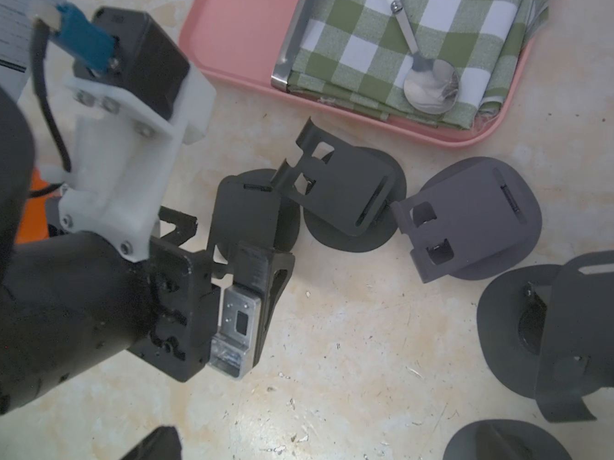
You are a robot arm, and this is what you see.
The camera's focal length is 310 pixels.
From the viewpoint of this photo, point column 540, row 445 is 18.0 cm away.
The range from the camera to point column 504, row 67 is 22.6 cm.
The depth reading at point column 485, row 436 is 7.9 cm.
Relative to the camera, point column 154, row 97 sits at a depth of 14.2 cm.
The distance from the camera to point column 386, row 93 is 25.0 cm.
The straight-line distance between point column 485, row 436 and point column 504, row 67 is 24.0 cm.
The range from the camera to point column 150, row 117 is 14.0 cm.
